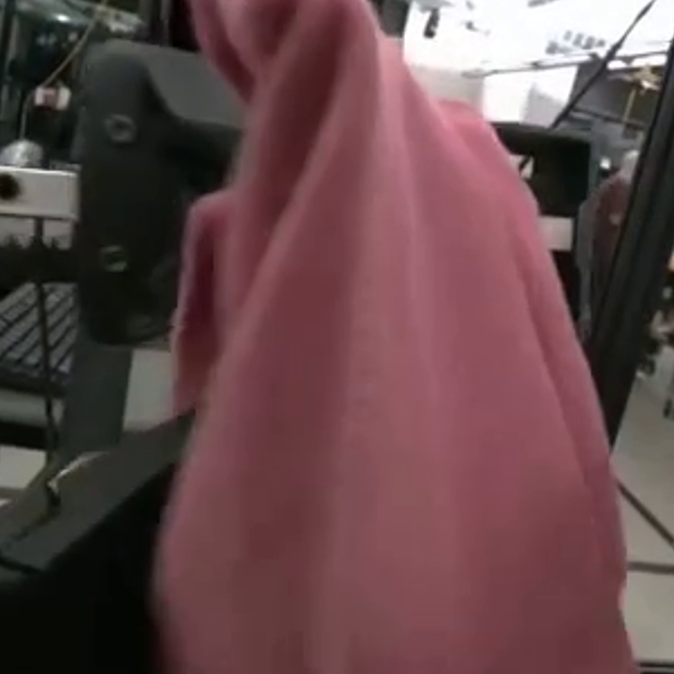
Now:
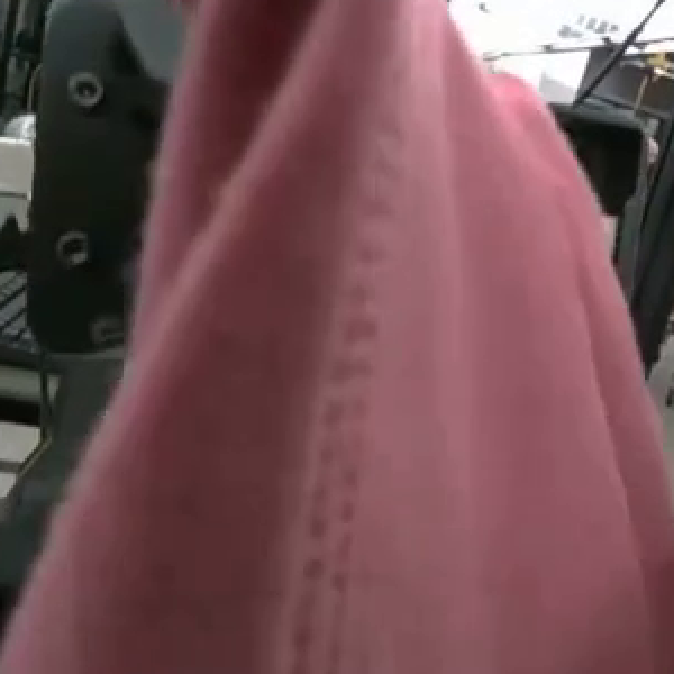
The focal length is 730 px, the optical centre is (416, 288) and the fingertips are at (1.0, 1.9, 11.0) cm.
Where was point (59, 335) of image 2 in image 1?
[103, 331]
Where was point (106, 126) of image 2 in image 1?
[137, 156]
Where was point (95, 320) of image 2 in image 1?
[130, 318]
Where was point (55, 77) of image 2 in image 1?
[93, 118]
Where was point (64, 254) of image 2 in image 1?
[107, 264]
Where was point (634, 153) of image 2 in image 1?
[586, 163]
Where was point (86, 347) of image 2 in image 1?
[123, 339]
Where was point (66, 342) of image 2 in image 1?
[108, 336]
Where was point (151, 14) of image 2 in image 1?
[173, 66]
